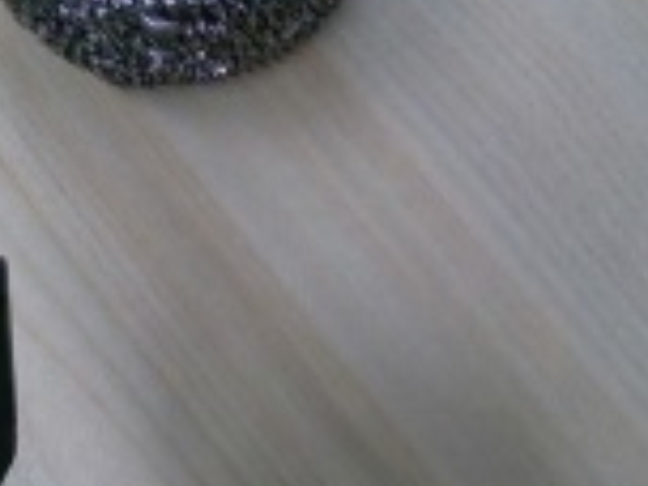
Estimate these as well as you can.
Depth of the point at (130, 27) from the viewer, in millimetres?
118 millimetres
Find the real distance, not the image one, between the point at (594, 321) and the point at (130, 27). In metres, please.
0.080 metres
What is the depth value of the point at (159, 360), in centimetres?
14.1 centimetres
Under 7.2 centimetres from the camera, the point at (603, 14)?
nope
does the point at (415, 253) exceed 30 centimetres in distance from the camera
nope
